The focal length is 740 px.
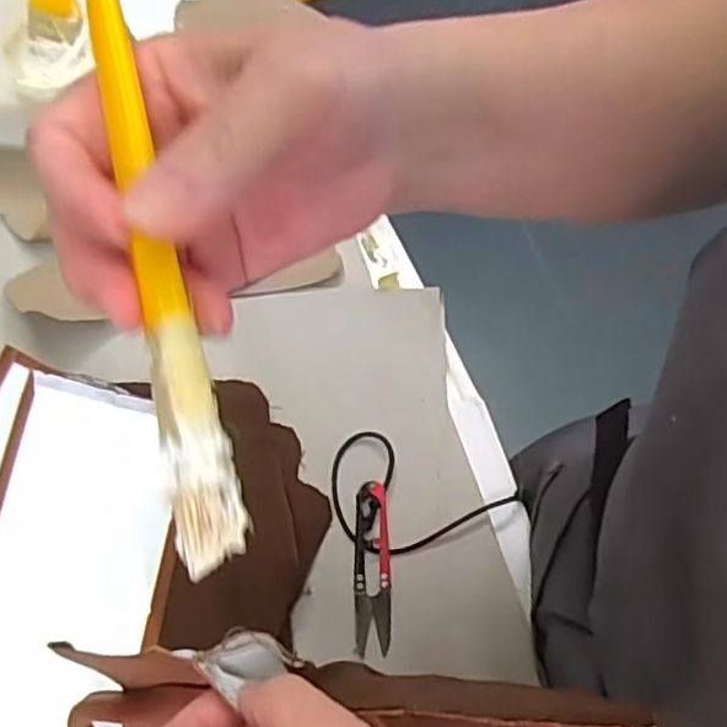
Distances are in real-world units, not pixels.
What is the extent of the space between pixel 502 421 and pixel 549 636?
81.0cm

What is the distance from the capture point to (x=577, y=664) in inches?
15.45

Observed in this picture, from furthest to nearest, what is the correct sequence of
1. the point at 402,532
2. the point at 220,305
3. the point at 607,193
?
1. the point at 402,532
2. the point at 607,193
3. the point at 220,305

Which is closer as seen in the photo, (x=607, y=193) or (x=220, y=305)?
(x=220, y=305)

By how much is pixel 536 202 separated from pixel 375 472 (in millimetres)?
214

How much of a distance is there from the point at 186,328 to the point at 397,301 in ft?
1.154

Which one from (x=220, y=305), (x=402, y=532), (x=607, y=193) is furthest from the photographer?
(x=402, y=532)

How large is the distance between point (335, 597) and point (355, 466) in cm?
8.7

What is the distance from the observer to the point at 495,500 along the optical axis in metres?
0.483

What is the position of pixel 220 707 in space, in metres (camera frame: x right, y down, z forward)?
(-0.050, 0.121, 0.239)

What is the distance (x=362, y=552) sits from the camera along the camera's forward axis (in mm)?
460

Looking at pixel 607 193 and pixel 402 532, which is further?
pixel 402 532

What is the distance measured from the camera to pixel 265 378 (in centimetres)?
50.3

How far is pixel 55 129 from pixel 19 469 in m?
0.271

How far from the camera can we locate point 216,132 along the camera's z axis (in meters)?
0.198

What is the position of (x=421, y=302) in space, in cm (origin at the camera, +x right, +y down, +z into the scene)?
(3.7, -3.6, 54.0)

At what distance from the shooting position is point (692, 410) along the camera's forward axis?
0.867 feet

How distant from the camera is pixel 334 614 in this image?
0.441 meters

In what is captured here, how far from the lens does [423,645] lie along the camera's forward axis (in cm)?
43.9

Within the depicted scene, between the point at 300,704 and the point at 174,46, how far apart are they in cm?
19.4

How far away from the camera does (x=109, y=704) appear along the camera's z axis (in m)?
0.308

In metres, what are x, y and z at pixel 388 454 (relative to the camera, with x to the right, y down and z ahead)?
(0.014, 0.064, 0.485)
